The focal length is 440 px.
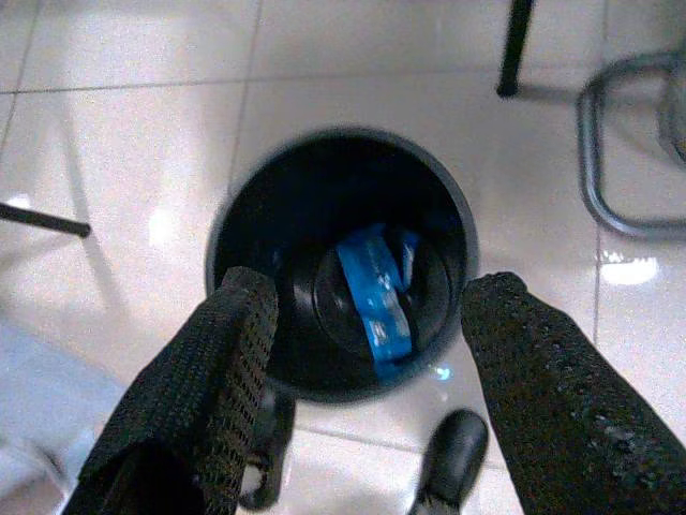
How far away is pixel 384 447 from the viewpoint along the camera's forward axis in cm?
58.6

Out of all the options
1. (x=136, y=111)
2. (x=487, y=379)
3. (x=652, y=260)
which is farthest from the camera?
(x=136, y=111)

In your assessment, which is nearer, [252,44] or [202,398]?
[202,398]

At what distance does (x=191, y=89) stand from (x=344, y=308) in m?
0.49

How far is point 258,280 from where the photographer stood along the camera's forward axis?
0.311 ft

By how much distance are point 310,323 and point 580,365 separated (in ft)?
1.91

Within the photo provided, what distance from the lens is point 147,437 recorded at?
5.7 centimetres

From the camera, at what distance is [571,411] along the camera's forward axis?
0.06 meters

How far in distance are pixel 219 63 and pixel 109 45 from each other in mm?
268

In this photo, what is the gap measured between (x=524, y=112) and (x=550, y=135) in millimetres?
50

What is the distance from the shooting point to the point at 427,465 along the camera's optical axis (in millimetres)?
566

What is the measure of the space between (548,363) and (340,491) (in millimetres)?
614

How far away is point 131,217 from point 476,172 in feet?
1.96

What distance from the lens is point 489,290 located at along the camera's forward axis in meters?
0.09

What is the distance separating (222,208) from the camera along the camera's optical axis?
0.43m

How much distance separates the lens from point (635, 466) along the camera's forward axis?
0.175ft

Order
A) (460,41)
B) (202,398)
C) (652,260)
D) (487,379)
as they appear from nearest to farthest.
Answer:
(202,398) < (487,379) < (652,260) < (460,41)

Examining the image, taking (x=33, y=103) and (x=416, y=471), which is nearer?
(x=416, y=471)

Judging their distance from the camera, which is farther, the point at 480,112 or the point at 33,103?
the point at 33,103

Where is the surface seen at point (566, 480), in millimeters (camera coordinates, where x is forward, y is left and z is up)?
(61, -31, -32)

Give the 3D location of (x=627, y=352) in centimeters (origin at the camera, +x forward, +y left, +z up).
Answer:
(54.3, -35.8, -12.5)

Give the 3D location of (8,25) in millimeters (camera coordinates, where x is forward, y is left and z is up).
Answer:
(950, 750, 508)

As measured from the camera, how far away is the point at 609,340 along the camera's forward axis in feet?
1.80
